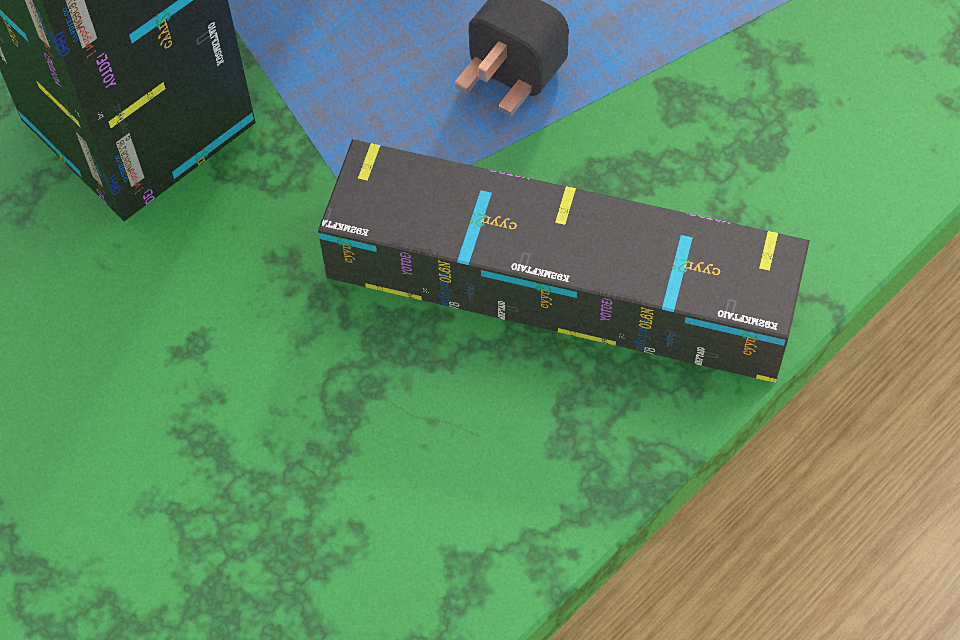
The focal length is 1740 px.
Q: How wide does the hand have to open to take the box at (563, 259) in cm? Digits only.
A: 5.6
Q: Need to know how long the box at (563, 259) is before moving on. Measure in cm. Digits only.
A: 18.2
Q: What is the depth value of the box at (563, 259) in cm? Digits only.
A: 65.9
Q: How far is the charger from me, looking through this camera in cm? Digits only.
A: 71.7
